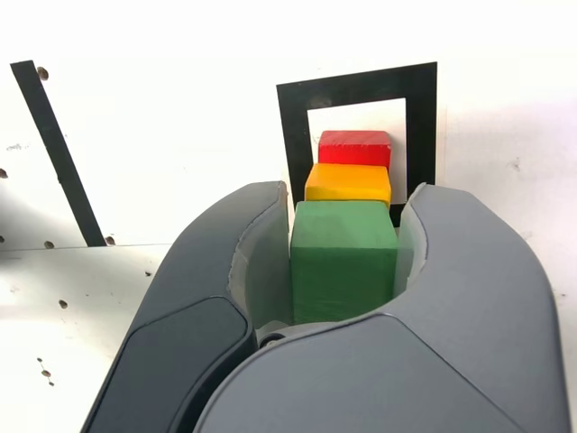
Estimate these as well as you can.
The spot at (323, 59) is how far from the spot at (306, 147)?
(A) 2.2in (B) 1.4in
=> A
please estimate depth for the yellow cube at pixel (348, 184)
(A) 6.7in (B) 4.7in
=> A
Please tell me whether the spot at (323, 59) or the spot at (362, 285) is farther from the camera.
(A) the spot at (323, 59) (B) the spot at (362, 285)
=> A
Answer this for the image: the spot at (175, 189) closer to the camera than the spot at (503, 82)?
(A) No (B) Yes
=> A
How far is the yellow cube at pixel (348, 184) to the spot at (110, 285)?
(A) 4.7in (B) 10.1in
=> B
